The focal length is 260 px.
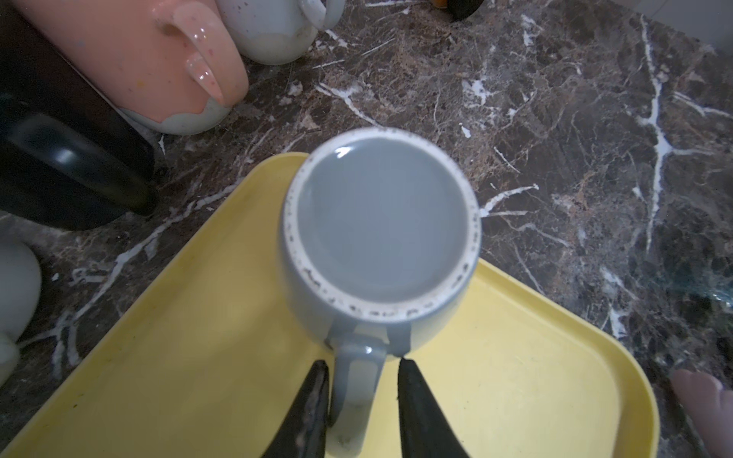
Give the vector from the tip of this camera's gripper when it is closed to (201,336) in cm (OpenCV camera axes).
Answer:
(-9.2, 0.7, 5.3)

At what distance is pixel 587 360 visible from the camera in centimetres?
15.2

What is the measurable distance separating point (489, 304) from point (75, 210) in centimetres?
25.6

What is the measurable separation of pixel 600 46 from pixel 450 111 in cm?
18.5

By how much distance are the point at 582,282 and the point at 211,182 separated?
0.268 m

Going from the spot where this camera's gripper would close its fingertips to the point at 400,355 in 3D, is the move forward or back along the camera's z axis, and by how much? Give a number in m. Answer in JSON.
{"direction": "back", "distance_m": 0.019}

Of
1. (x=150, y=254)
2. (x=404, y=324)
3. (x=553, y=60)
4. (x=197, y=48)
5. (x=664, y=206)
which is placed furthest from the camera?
(x=553, y=60)

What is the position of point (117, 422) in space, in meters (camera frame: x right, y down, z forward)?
(-0.127, 0.093, 0.132)

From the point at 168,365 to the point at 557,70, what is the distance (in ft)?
1.227

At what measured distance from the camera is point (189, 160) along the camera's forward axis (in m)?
0.190

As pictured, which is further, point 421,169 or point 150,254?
point 150,254

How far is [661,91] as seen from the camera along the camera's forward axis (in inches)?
9.43

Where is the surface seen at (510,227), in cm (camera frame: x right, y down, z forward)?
(10.6, -0.1, 18.5)

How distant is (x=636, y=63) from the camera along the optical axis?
0.251 metres

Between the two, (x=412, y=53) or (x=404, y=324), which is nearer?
(x=404, y=324)

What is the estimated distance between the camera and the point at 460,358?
0.151 meters

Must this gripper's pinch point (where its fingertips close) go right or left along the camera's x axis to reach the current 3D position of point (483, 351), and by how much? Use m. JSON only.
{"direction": "right", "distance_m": 0.072}

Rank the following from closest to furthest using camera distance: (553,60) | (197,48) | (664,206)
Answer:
(197,48), (664,206), (553,60)

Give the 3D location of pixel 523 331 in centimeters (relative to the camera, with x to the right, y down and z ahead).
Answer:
(9.8, 5.8, 15.7)

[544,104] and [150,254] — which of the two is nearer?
[150,254]

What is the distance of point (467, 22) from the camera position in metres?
0.259

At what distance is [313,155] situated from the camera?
0.238 ft

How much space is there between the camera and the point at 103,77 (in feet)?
0.456

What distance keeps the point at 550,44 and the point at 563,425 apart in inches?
12.00

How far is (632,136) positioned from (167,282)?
0.368 m

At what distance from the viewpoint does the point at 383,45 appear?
242 mm

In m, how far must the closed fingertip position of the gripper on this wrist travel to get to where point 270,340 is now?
0.077
